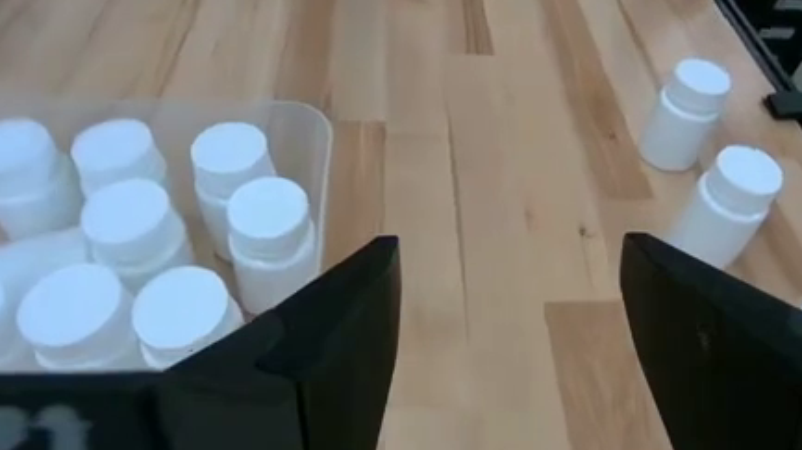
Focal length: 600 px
Width of the bottle cap at x=745, y=178 please. (Unit: centimetres)

I'd say 3.4 centimetres.

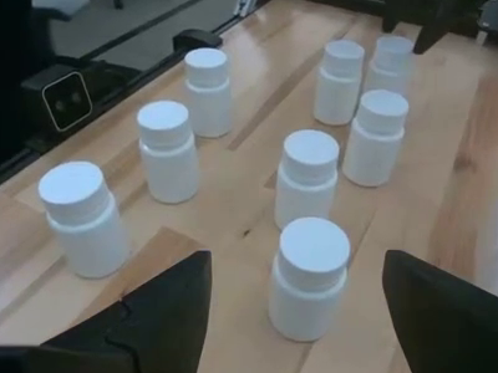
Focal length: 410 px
Width of the cap at x=313, y=243 please. (Unit: centimetres)

I'd say 3.5 centimetres.

